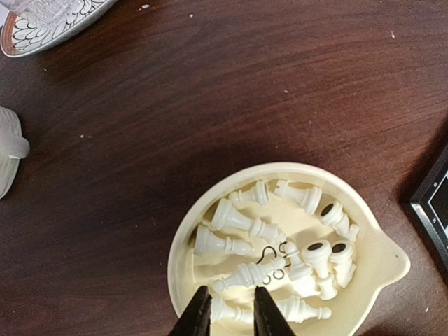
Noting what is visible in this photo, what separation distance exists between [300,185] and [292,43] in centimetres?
12.3

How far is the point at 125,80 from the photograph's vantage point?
0.576 feet

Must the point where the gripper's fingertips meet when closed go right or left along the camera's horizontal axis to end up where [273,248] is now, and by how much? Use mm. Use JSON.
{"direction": "right", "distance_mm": 26}

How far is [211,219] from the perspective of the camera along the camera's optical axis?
5.35 inches

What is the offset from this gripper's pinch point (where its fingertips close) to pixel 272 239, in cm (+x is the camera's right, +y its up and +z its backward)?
(2.4, 1.3, -4.7)

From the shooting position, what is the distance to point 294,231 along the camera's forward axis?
142 millimetres

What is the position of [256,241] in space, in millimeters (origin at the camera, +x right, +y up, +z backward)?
(17, -42, -143)

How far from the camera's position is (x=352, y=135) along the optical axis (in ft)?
0.531

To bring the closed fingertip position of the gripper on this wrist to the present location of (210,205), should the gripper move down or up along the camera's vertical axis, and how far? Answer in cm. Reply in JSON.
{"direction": "up", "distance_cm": 3.6}

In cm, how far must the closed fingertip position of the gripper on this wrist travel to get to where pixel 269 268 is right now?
5.0

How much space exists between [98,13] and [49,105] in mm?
100

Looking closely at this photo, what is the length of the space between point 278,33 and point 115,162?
17.1 centimetres

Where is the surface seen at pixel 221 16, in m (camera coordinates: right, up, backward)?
(-0.009, 0.142, -0.179)

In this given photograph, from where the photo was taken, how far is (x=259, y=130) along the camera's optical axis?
0.165m

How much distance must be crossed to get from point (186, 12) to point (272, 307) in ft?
0.765

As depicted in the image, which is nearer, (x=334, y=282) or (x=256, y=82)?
(x=334, y=282)

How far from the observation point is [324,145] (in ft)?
0.531

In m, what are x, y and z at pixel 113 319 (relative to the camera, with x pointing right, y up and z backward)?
(-0.097, -0.120, -0.153)

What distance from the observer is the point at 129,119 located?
17.1cm

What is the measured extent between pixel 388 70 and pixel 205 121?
172mm

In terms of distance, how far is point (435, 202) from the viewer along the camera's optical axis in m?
0.136

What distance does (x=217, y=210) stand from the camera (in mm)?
134

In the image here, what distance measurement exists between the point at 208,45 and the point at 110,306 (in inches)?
9.07

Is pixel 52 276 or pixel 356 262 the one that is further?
pixel 52 276

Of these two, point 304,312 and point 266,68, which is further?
point 266,68
